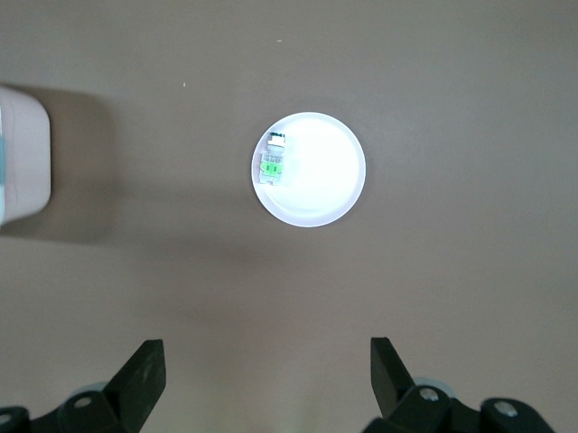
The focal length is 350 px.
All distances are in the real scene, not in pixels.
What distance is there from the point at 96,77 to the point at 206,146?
21.0 cm

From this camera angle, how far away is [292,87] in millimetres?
562

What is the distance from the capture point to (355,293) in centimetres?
61.8

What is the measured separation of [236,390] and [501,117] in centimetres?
66.7

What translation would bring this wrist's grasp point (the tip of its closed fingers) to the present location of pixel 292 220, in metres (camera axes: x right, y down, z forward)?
(0.013, -0.055, 0.424)

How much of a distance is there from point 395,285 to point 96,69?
2.029 feet

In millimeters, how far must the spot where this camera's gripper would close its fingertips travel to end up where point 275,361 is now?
520

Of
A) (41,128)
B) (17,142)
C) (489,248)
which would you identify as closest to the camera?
(17,142)

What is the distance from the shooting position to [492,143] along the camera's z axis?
0.570m

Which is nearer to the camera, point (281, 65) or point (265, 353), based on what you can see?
point (281, 65)

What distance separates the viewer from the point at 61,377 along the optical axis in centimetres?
65.5

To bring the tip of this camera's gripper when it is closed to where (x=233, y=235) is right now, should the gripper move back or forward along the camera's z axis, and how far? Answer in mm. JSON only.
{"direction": "forward", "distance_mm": 440}

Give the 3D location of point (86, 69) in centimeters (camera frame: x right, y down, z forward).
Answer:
(-33.3, -24.1, 56.2)

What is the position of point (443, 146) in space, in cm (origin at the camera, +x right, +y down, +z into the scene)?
(25.1, -11.8, 57.3)

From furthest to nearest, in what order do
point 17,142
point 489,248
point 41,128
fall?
point 489,248
point 41,128
point 17,142

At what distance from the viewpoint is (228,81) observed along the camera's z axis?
56.2 centimetres

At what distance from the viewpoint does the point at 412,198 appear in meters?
0.588

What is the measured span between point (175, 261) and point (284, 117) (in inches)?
12.17

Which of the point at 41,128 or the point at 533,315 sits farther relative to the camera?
the point at 533,315

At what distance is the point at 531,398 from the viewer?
0.646m

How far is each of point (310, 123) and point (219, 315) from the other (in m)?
0.371

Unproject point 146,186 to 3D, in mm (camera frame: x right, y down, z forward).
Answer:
(-246, -54, 593)

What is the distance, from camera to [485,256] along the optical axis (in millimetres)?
603

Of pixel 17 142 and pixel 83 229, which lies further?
pixel 83 229

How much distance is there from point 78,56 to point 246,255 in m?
0.425

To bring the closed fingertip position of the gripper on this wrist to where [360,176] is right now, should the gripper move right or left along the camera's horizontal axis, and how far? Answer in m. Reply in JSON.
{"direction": "right", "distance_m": 0.125}

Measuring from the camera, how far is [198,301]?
625 mm
